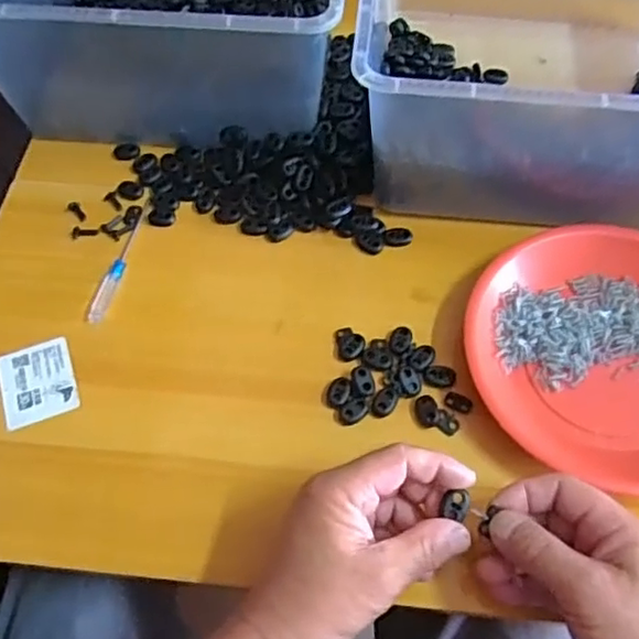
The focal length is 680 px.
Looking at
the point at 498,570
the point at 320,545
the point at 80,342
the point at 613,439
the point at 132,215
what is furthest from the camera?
the point at 132,215

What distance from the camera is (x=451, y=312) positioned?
0.493 m

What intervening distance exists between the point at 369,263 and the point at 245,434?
0.160 metres

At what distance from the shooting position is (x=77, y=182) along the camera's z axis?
56.2cm

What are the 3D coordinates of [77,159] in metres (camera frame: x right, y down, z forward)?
(-0.204, -0.135, 0.572)

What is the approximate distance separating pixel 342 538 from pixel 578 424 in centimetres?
19.5

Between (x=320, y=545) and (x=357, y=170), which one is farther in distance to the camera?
(x=357, y=170)

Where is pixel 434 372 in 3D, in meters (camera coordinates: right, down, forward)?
(0.079, 0.037, 0.465)

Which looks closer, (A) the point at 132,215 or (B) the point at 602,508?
(B) the point at 602,508

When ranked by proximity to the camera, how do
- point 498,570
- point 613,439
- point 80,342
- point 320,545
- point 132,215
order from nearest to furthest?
point 320,545 < point 498,570 < point 613,439 < point 80,342 < point 132,215

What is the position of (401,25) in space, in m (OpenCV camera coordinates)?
(0.076, -0.273, 0.631)

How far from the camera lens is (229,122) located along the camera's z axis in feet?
1.850

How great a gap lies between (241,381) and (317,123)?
220 millimetres

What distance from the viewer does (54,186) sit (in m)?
0.557

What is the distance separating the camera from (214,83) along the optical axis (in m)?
0.586

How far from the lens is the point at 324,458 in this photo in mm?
441

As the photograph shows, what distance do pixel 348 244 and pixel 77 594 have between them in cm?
31.2

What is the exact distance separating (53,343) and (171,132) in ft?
0.673

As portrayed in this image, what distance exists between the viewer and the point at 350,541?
34.5 centimetres

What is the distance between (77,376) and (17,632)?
0.568 ft

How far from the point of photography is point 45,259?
0.525 meters

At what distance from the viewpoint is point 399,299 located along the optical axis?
0.502 meters
